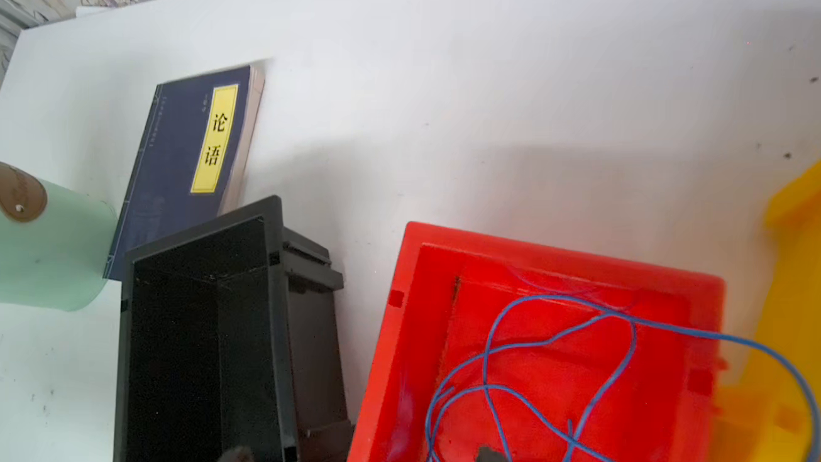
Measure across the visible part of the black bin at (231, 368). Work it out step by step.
True size ≈ 13.2 cm
Edges: (118, 372), (343, 383)
Apparent size = √((343 − 118)² + (383 − 372)²) = 225 px
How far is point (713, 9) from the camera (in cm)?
24.2
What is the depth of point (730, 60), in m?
0.232
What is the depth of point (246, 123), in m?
0.355
